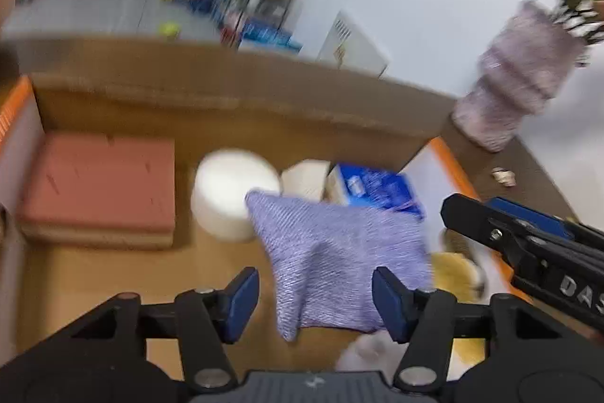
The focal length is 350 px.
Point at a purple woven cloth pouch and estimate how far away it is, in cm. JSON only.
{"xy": [342, 256], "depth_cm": 21.0}
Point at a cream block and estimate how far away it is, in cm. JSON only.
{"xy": [304, 180], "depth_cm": 25.0}
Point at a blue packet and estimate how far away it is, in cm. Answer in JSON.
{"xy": [375, 190], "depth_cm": 28.8}
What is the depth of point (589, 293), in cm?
9.9
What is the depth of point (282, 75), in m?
0.41
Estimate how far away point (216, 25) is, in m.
2.04
